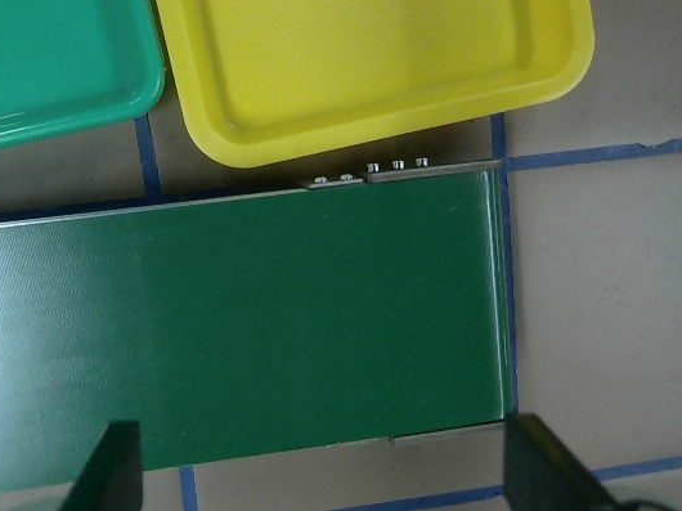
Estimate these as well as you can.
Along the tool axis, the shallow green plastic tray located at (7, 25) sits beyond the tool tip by 22.9 centimeters.
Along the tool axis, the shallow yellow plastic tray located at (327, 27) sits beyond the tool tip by 24.8 centimeters.
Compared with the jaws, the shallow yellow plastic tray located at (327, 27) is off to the right.
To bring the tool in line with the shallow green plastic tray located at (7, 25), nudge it left.
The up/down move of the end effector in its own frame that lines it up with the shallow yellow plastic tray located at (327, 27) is 15.3 centimeters up.
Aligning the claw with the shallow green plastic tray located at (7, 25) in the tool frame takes 17.9 centimeters left and 15.2 centimeters up.
